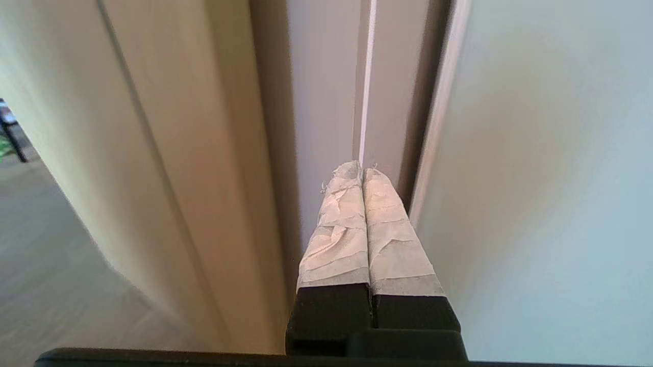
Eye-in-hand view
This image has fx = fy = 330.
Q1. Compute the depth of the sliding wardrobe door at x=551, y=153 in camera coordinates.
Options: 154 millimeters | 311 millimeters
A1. 311 millimeters

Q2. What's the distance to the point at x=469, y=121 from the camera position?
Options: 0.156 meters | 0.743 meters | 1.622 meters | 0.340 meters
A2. 0.340 meters

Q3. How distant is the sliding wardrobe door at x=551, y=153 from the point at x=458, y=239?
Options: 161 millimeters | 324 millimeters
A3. 161 millimeters

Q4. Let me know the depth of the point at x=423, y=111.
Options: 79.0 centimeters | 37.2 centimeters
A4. 37.2 centimeters

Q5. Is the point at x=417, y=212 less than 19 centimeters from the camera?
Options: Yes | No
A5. No

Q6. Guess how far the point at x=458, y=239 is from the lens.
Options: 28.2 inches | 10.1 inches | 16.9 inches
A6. 16.9 inches

